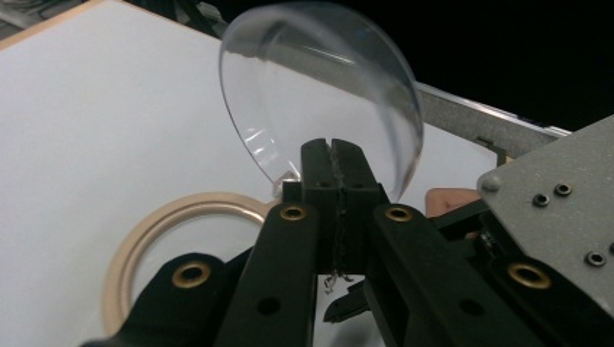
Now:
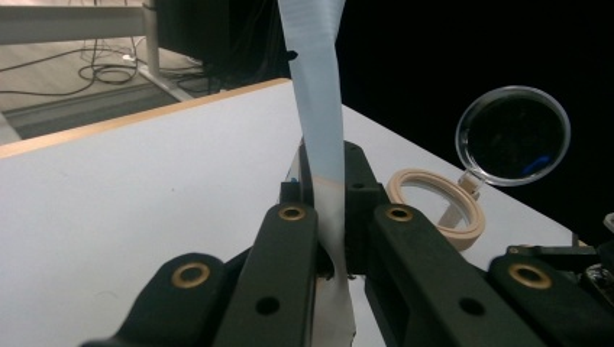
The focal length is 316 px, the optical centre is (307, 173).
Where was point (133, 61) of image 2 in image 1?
out of view
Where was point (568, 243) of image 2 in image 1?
[492, 175]
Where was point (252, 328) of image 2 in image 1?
on the gripper
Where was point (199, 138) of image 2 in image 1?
out of view
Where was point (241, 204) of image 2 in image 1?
out of view
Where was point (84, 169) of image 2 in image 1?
out of view
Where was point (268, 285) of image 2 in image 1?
on the gripper
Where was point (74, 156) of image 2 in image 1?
out of view
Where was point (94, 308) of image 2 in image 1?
out of view
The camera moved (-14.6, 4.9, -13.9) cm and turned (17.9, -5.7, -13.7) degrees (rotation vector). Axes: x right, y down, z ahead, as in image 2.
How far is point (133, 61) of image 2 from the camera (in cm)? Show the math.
Match in image 1: out of view, so can't triangulate
Depth by eye: about 197.0 cm
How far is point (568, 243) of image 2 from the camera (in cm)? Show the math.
Match in image 1: (492, 175)
Lens distortion: small
Corrected for the turn = (492, 175) rotated by (-17.9, 5.7, 13.7) degrees = (535, 337)
Parallax in y = 337 - 243 = 94 px
Pixels from centre = 337 - 173 = 164 px
Depth = (focal length * move down - pixels from centre * move ahead) / parallax = (316 * 4.9 - 164 * (-13.9)) / 94 = (1548.4 - (-2279.6)) / 94 = 3828 / 94 = 40.7 cm
